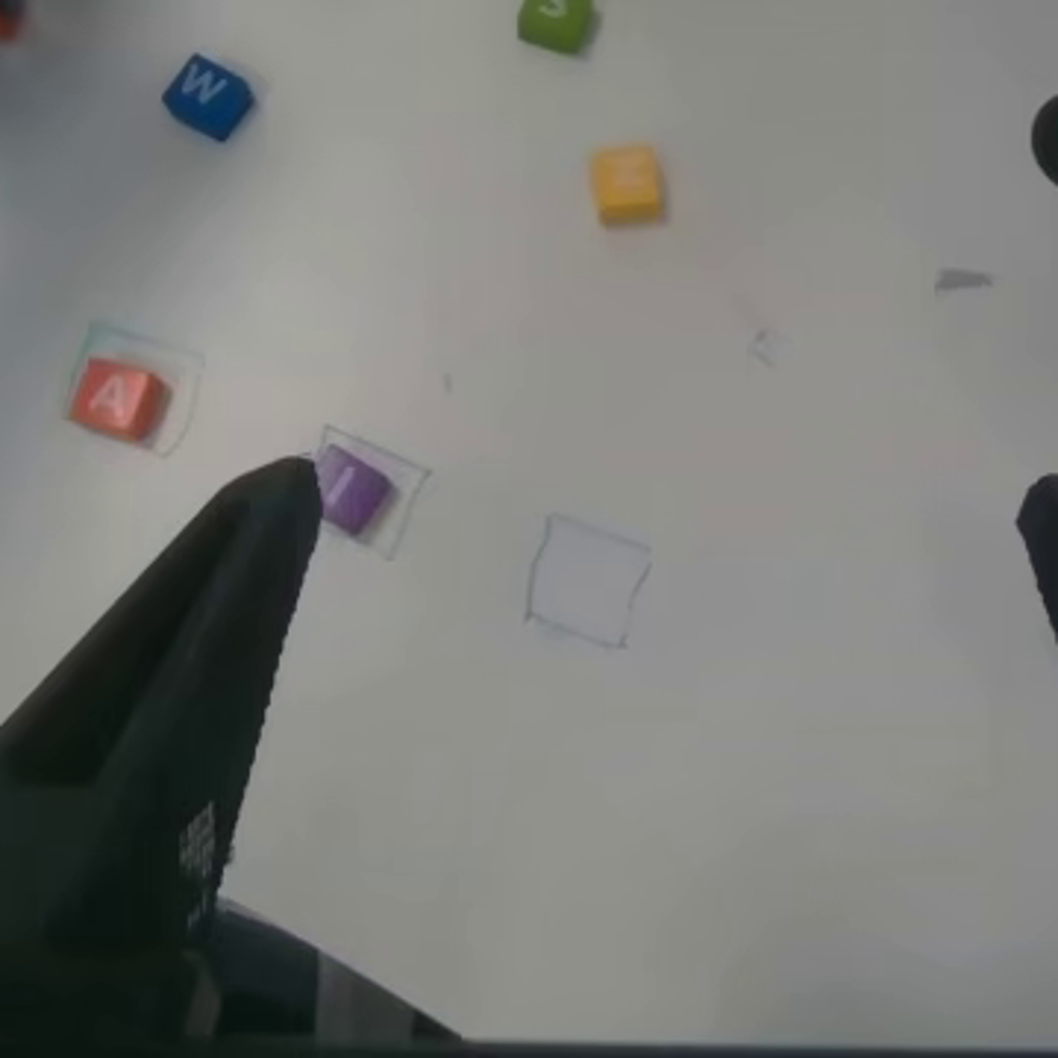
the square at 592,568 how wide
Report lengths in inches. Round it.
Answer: About 2 in
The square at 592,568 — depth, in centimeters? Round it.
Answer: About 43 cm
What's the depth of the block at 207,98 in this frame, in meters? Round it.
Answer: About 0.45 m
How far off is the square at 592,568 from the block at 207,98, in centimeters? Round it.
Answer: About 29 cm
